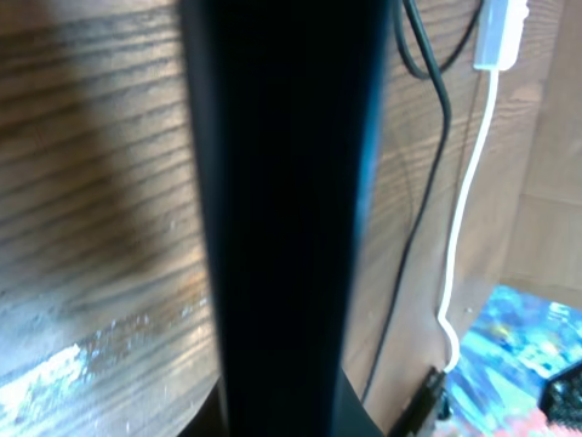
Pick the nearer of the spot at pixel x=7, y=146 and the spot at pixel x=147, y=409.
The spot at pixel x=7, y=146.

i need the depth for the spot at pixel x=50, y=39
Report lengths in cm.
10.4 cm.

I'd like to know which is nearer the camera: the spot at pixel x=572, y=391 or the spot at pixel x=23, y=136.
The spot at pixel x=23, y=136.

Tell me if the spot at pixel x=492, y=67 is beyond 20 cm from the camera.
Yes.

